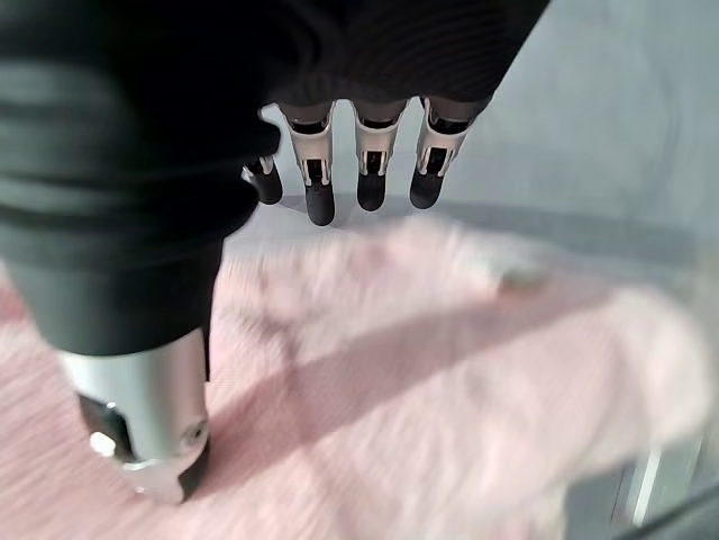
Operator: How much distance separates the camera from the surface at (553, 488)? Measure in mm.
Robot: The range from the camera to the surface at (553, 488) is 132 mm.
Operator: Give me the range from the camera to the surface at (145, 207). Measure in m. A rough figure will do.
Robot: The distance between the lens and the surface at (145, 207) is 0.05 m.
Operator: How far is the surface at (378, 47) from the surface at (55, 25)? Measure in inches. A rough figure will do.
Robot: The real-world distance between the surface at (378, 47) and the surface at (55, 25) is approximately 2 in.
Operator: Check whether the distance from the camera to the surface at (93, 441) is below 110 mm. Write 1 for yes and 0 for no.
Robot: 1
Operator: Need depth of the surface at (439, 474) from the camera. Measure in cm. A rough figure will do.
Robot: The distance between the lens and the surface at (439, 474) is 12 cm.
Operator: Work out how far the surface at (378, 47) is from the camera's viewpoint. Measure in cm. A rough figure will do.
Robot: The depth of the surface at (378, 47) is 7 cm.
